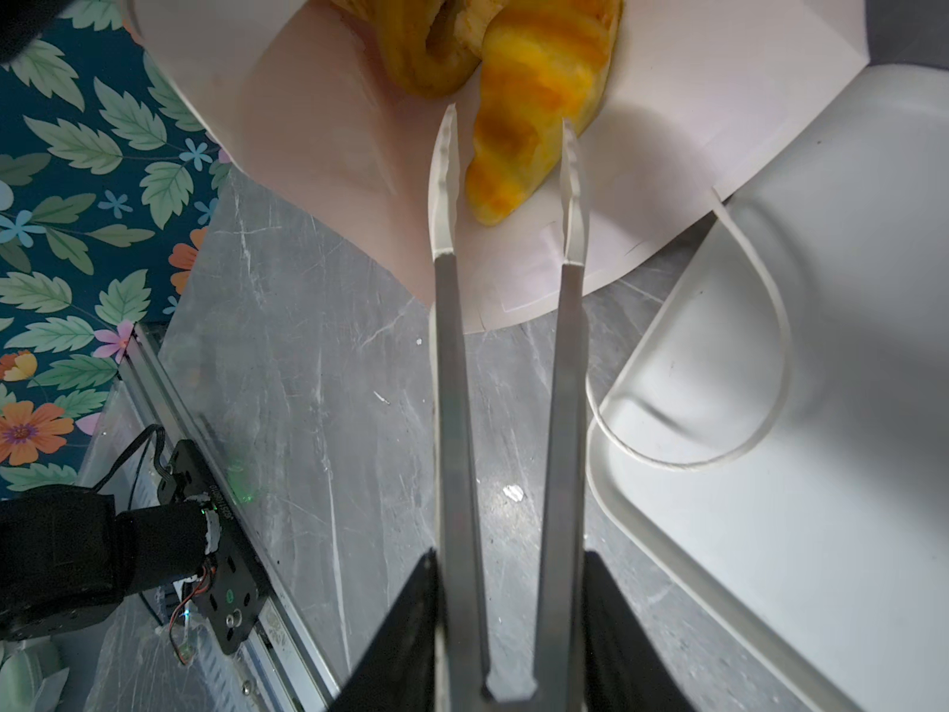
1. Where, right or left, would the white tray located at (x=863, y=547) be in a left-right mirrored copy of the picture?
left
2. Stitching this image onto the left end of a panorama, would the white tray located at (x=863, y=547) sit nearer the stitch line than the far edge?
yes
